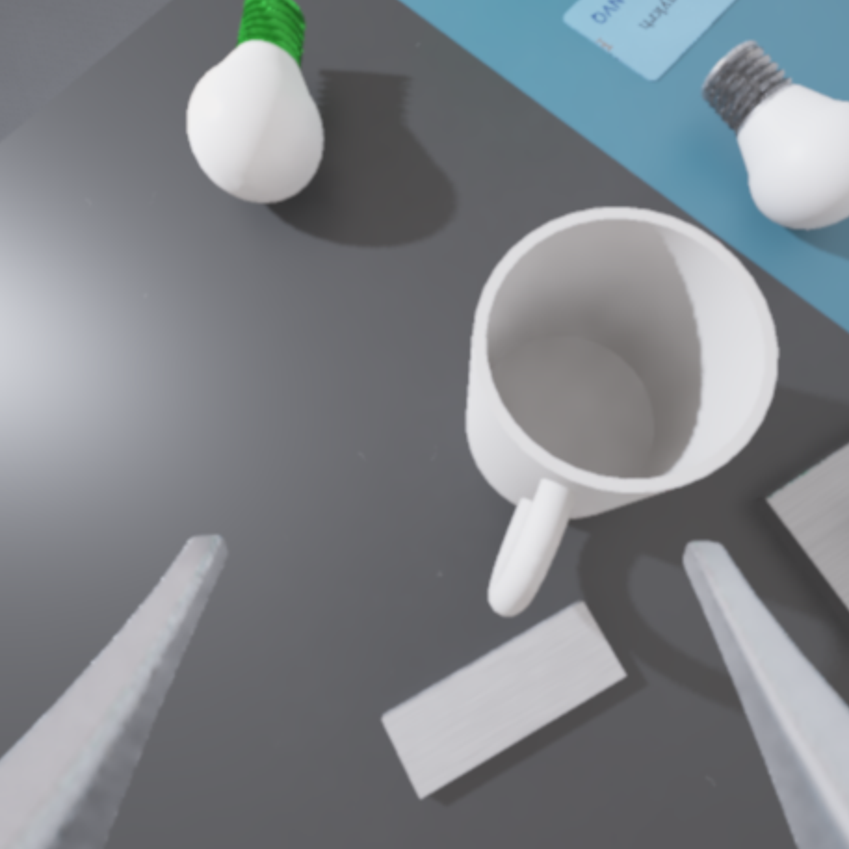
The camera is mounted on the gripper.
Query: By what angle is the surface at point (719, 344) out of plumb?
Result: 0°
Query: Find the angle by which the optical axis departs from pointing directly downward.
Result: 13°
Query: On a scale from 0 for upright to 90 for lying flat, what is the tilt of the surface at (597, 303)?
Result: 0°
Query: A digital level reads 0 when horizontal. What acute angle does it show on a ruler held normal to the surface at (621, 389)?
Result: 90°
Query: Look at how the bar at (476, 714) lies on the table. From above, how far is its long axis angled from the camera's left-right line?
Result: 28°
